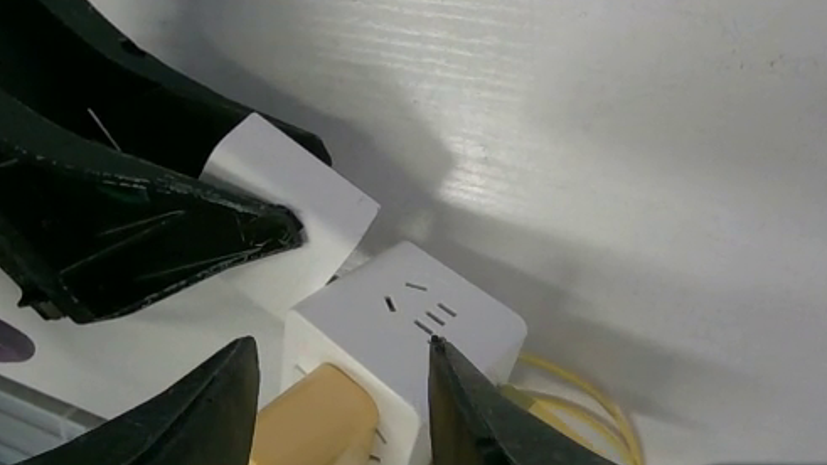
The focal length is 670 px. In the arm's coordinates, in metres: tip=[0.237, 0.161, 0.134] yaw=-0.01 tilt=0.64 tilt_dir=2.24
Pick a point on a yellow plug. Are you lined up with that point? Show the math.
Yellow plug: pixel (314, 433)
Going straight down, the gripper lands at: (493, 205)
Offset right in the picture ≈ -0.020 m
Offset up in the picture ≈ -0.041 m
Picture right, in the arm's axes = (cos(yaw), sin(yaw)) = (cos(-0.01), sin(-0.01)) = (1.000, -0.010)
Picture up, in the arm's axes = (-sin(yaw), cos(yaw)) = (0.010, 1.000)
Move = offset right · picture right + offset up · picture up = -0.020 · (1.000, -0.010) + (-0.041) · (0.010, 1.000) = (-0.020, -0.041) m
Goal = tip + move = (0.237, 0.161) + (-0.020, -0.041) = (0.217, 0.120) m
Length of the move = √((-0.020)² + (-0.041)²) = 0.046 m
Lined up (within 0.02 m)? 0.046 ≥ 0.02, so no
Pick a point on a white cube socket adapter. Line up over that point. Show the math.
White cube socket adapter: pixel (258, 160)
Going straight down, the gripper lands at: (493, 205)
Offset right in the picture ≈ -0.062 m
Offset up in the picture ≈ 0.024 m
Picture right, in the arm's axes = (cos(yaw), sin(yaw)) = (cos(-0.01), sin(-0.01)) = (1.000, -0.010)
Picture up, in the arm's axes = (-sin(yaw), cos(yaw)) = (0.010, 1.000)
Move = offset right · picture right + offset up · picture up = -0.062 · (1.000, -0.010) + 0.024 · (0.010, 1.000) = (-0.062, 0.025) m
Goal = tip + move = (0.237, 0.161) + (-0.062, 0.025) = (0.175, 0.186) m
Length of the move = √((-0.062)² + 0.025²) = 0.067 m
Lined up before moving (within 0.02 m)? 0.067 ≥ 0.02, so no
